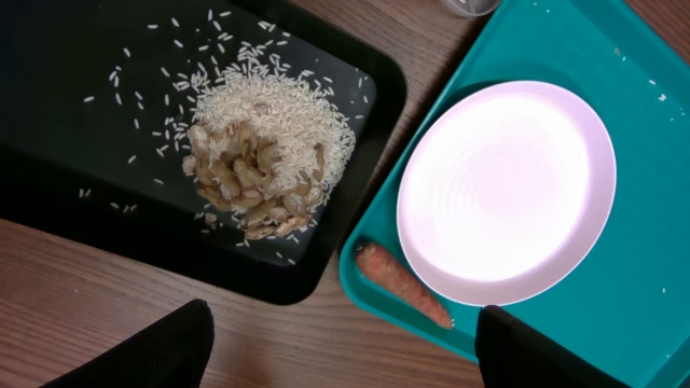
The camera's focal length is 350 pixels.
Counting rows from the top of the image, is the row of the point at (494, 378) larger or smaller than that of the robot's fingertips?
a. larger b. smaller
a
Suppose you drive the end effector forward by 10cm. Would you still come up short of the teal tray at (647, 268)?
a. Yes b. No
a
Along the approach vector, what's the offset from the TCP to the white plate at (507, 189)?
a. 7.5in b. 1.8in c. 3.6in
a
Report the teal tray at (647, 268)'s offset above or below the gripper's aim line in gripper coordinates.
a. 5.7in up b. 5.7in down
b
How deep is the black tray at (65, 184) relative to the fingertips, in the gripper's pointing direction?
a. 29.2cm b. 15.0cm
b
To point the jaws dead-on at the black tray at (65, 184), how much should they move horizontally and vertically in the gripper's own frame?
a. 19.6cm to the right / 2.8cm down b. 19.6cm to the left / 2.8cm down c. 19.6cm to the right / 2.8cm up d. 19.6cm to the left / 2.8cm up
b
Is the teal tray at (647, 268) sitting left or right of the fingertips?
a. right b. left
a
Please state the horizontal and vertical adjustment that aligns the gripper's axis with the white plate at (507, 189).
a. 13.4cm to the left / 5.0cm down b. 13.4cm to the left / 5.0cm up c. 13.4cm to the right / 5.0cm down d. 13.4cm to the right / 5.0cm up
c
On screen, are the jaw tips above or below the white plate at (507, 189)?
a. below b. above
a
